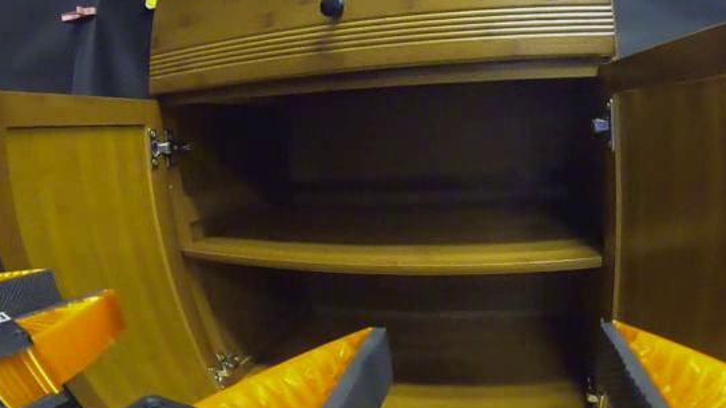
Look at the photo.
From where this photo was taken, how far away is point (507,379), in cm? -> Close to 61.1 centimetres.
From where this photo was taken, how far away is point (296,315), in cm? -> Close to 89.6 centimetres.
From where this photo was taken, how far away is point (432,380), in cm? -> Close to 64.5 centimetres.
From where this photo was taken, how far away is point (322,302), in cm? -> Close to 94.2 centimetres.
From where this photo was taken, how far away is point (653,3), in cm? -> Close to 73.8 centimetres.
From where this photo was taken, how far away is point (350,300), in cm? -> Close to 92.3 centimetres.
